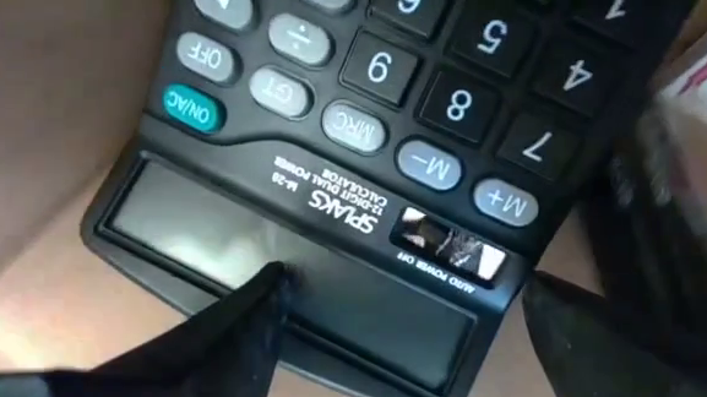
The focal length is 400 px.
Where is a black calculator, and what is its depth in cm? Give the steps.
Pixel: (352, 135)
Edges: (167, 27), (563, 220)
Size in the image = √((563 - 167)² + (220 - 27)²) = 441 px
Actual size ≈ 11.1 cm
Distance = focal length × actual size / size in the image = 400 × 11.1 / 441 = 10.1 cm
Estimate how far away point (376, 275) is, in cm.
10.6
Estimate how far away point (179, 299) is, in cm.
10.5
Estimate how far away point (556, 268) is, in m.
0.136
